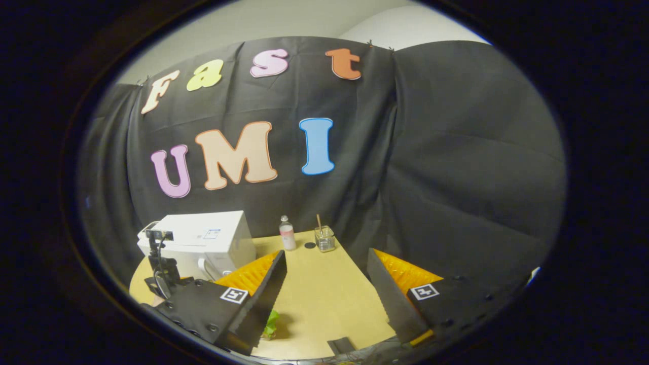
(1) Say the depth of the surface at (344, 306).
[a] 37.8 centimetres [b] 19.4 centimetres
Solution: [a]
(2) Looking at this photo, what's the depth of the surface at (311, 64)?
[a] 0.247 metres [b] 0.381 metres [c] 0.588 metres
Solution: [c]
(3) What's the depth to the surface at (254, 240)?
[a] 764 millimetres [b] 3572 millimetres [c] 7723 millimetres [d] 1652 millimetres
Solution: [a]
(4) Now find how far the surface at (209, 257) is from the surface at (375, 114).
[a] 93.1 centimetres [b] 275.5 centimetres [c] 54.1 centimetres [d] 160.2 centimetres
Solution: [a]
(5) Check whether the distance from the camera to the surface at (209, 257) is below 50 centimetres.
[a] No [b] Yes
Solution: [b]
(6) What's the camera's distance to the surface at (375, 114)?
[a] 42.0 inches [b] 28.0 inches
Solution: [b]
